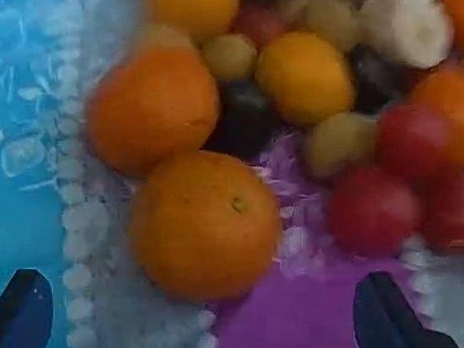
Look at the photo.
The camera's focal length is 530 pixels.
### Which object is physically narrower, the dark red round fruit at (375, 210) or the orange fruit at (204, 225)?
the dark red round fruit

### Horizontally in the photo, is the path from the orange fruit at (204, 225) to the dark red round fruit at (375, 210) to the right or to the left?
right

